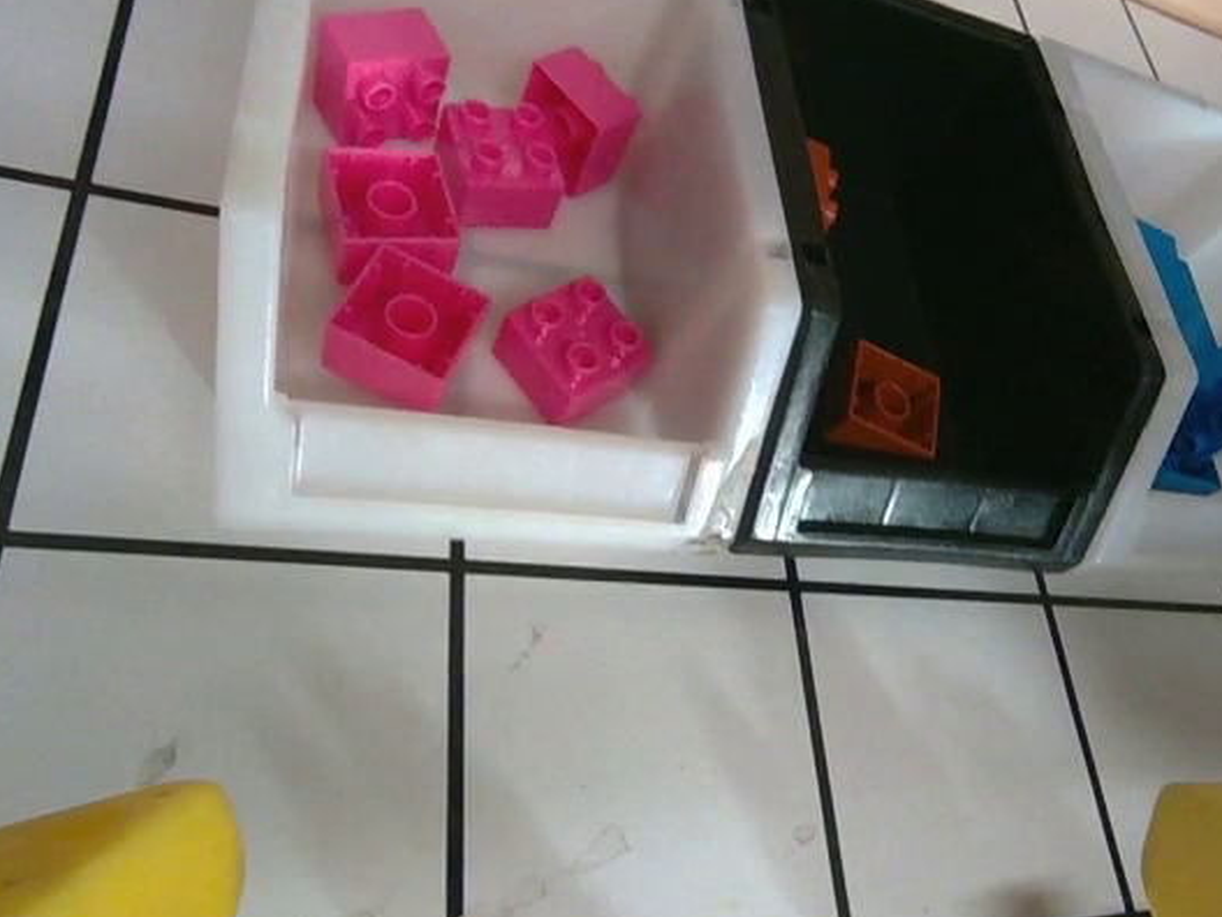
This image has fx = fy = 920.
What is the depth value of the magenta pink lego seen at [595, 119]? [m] 0.278 metres, roughly.
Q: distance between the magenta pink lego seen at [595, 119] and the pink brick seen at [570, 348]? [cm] I'd say 8.2 centimetres.
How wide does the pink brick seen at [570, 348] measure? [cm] About 3.6 centimetres.
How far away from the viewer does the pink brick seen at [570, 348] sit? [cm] I'd say 24.6 centimetres.
